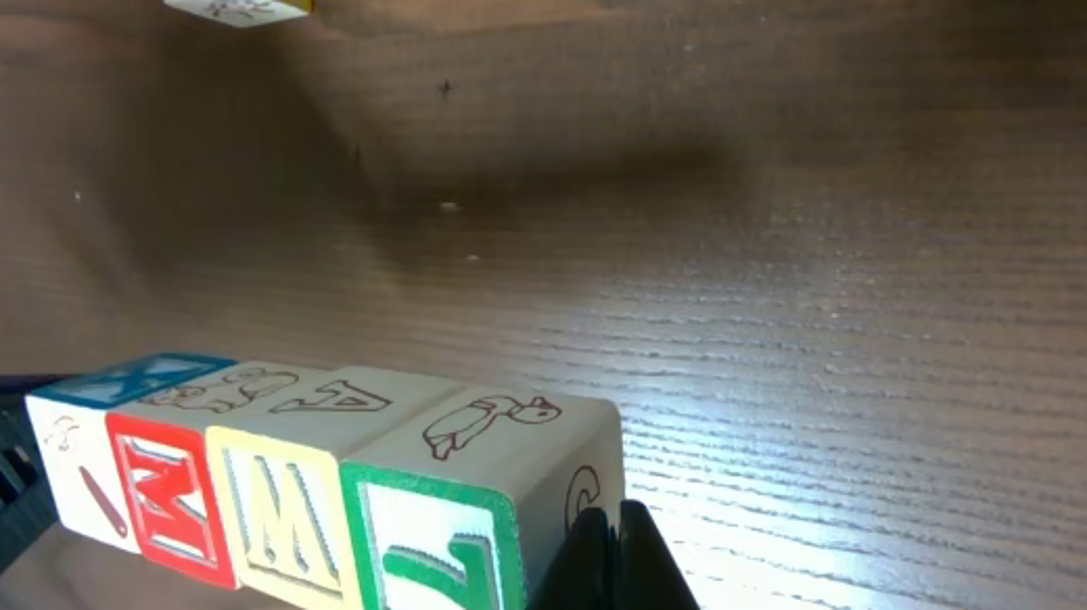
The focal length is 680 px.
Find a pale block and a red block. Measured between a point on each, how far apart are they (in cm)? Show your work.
Pale block: at (281, 448), depth ≈ 10.4 cm
Red block: at (155, 448), depth ≈ 12.0 cm
Gap across the image ≈ 3.0 cm
Depth gap = 12.0 − 10.4 = 1.6 cm
Distance = √(gap across the image² + depth gap²) = √(3.0² + 1.6²) = 3.4 cm
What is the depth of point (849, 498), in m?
0.179
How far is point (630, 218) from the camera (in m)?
0.191
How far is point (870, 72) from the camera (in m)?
0.165
